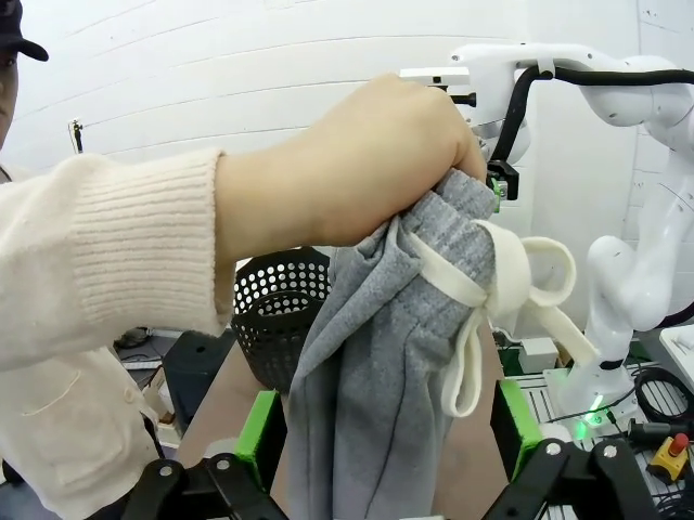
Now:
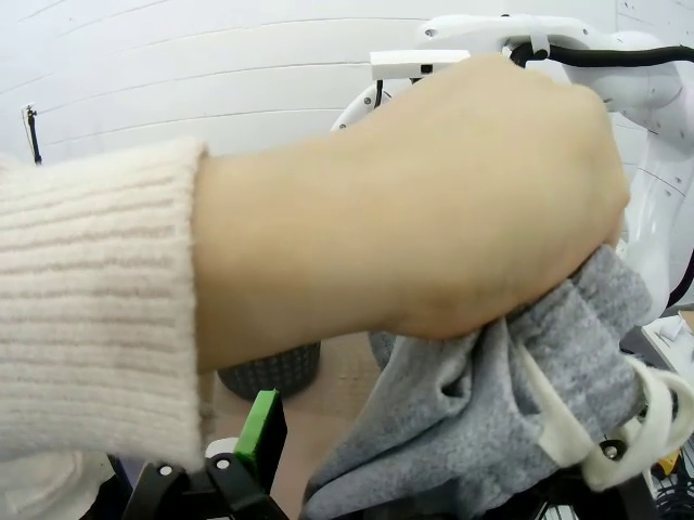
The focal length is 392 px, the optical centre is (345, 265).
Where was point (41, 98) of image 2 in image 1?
[86, 112]
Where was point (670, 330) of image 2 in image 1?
[688, 339]
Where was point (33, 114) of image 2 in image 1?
[79, 128]
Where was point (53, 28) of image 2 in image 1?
[96, 46]
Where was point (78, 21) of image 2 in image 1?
[120, 40]
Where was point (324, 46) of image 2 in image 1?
[356, 63]
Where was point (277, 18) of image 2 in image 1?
[310, 38]
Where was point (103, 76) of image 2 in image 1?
[146, 92]
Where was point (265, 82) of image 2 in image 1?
[301, 99]
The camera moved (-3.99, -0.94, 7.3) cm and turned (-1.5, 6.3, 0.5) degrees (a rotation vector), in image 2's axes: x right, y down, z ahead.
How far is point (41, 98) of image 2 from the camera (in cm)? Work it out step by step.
Same point in image 1: (86, 112)
Lens distortion: too large to triangulate
Depth ≈ 142.5 cm
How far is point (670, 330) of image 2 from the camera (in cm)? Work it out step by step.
Same point in image 1: (688, 339)
Lens distortion: too large to triangulate
Depth ≈ 82.3 cm
